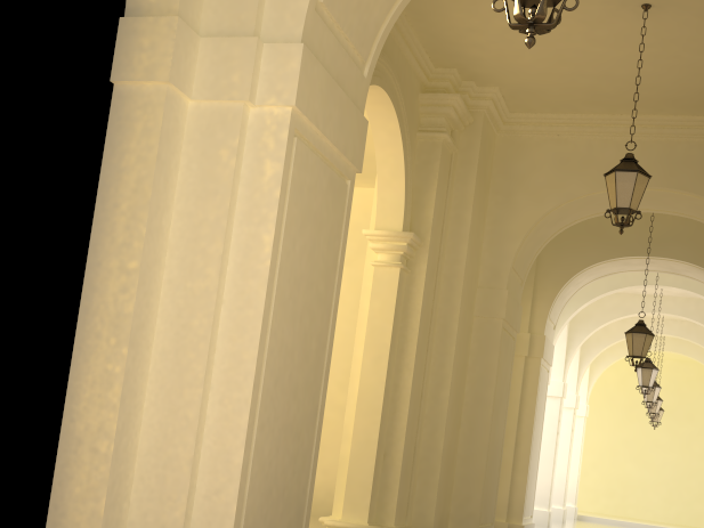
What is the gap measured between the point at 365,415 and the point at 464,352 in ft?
7.43

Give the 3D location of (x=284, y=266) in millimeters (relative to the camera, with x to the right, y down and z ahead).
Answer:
(-451, 20, 6719)

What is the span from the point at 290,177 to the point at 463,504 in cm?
867

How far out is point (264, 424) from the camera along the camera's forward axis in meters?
6.54

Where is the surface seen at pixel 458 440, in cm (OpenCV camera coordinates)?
(154, 256, 1432)

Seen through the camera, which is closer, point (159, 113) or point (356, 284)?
point (159, 113)

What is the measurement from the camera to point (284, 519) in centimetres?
699

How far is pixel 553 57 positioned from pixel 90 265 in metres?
8.12

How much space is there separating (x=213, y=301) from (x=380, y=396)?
6521 mm

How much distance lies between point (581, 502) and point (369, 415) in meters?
28.8

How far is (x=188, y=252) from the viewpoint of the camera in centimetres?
658

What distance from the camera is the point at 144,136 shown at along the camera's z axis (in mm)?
6507

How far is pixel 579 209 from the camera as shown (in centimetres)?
1529

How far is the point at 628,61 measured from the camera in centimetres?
1269

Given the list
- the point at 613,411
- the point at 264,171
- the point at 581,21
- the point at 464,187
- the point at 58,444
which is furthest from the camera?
the point at 613,411

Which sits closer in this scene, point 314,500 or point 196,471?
point 196,471

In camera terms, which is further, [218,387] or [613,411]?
[613,411]

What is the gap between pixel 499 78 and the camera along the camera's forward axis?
45.2 ft

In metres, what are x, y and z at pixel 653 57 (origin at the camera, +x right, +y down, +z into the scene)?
(3.66, -2.49, 12.50)

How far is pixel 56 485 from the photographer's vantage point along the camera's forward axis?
6.18 meters

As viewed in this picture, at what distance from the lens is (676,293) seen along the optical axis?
26589 millimetres

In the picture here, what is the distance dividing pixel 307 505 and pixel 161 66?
3.32m

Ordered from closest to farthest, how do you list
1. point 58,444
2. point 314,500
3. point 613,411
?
point 58,444
point 314,500
point 613,411
